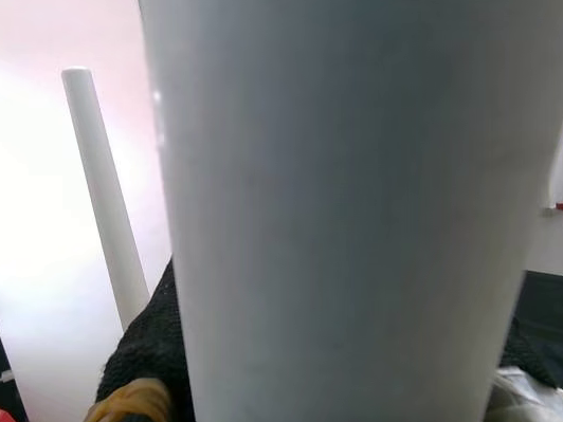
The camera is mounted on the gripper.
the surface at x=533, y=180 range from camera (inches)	2.2
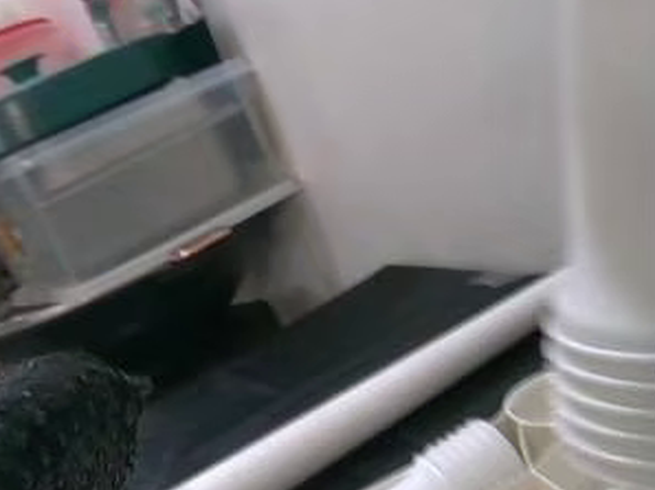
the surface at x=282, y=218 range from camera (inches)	40.1
